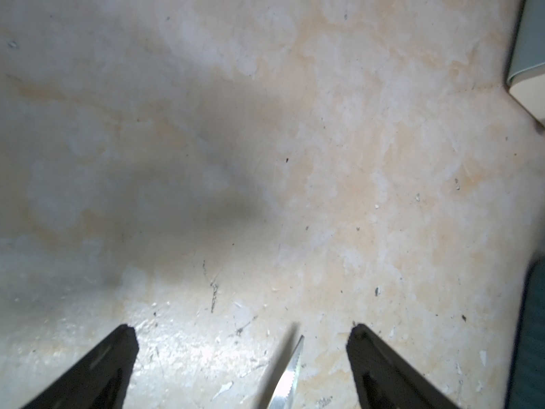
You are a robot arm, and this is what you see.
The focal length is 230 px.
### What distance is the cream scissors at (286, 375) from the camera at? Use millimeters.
It's about 153 mm away.

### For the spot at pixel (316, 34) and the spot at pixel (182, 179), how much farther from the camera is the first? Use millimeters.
It's 33 mm deeper.

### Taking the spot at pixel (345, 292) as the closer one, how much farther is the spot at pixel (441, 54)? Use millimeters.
34 mm farther.

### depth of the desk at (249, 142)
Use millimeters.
The desk at (249, 142) sits about 134 mm away.

